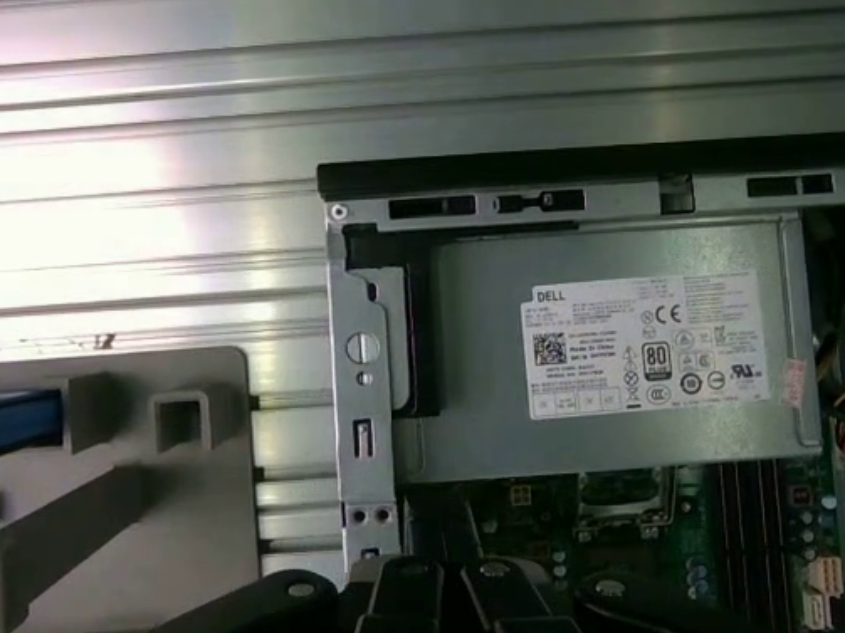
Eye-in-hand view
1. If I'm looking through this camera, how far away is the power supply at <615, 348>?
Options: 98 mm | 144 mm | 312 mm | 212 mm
212 mm
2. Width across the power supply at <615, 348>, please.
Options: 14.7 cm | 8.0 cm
8.0 cm
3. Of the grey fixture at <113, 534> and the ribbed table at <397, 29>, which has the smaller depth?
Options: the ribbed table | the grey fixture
the grey fixture
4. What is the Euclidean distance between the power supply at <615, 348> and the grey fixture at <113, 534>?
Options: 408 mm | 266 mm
266 mm
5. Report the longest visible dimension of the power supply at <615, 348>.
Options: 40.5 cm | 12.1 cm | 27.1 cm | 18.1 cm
12.1 cm
